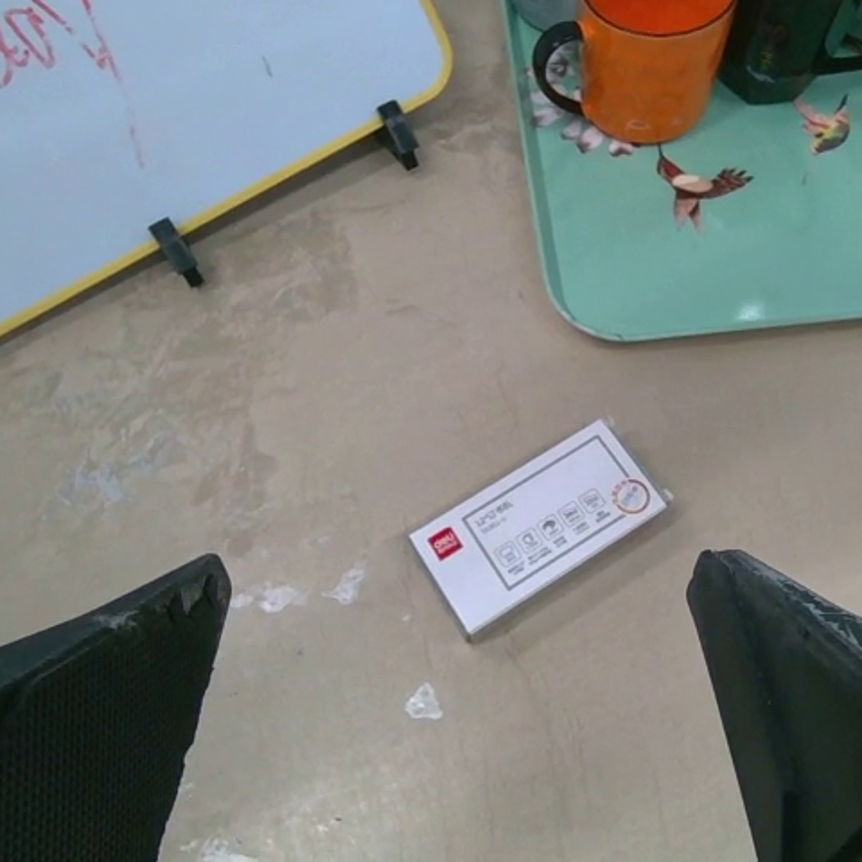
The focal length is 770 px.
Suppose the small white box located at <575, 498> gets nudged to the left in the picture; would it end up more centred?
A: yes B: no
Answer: A
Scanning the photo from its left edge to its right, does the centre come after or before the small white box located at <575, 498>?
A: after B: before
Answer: B
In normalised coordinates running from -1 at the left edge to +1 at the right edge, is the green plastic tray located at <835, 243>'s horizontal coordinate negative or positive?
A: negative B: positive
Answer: B
